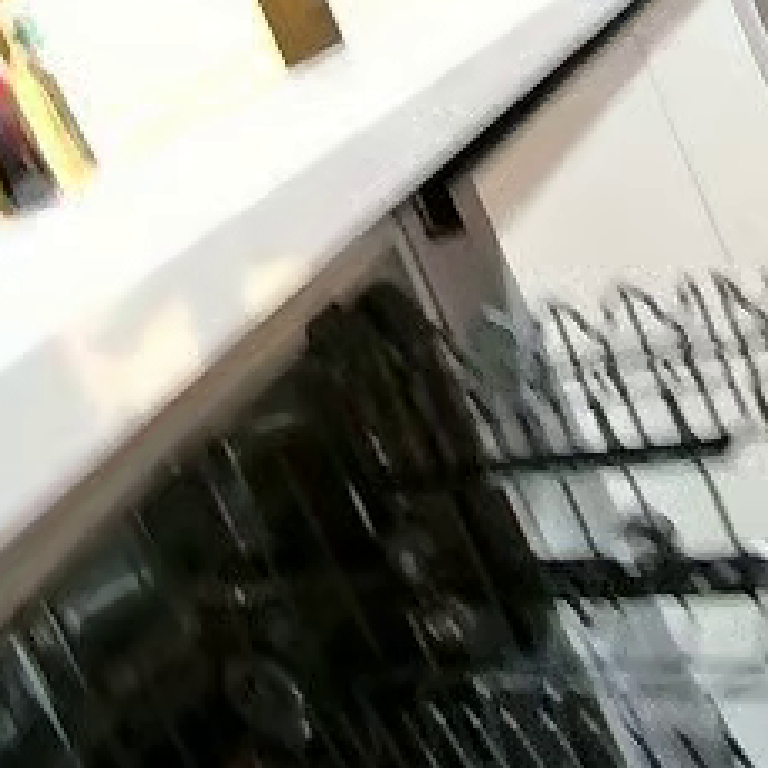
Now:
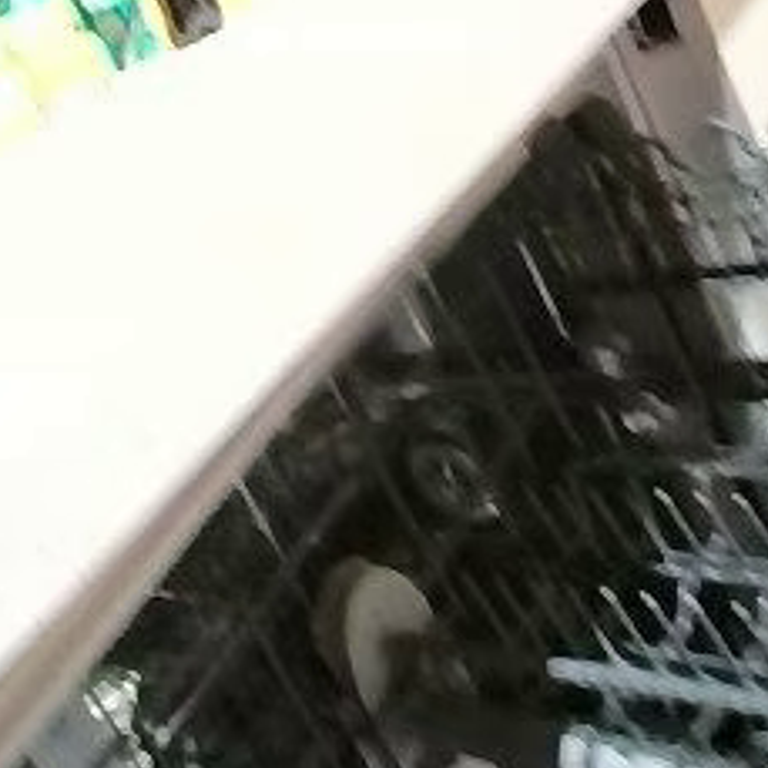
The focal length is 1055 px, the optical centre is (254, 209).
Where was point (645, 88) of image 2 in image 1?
[433, 276]
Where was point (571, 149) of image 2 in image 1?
[363, 337]
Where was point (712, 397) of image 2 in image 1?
[510, 600]
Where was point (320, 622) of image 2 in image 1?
out of view
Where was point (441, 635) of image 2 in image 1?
out of view
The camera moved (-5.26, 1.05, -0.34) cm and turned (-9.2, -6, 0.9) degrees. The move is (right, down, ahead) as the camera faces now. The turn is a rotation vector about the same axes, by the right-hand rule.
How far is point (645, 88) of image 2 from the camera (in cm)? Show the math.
In image 1: (433, 276)
Lens distortion: small
Without the rotation = (433, 276) rotated by (9.2, 6, -0.9) degrees = (550, 102)
Parallax in x = 550 - 645 = -95 px
Pixels from centre = 550 - 254 = 296 px
Depth = (focal length * move right - pixels from centre * move ahead) / parallax = (1055 * (-5.26) - 296 * (-0.34)) / (-95) = (-5549.3 - (-100.64)) / (-95) = -5448.66 / (-95) = 57.4 cm
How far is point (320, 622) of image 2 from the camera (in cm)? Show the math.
In image 1: out of view, so can't triangulate
Depth ≈ 43.2 cm
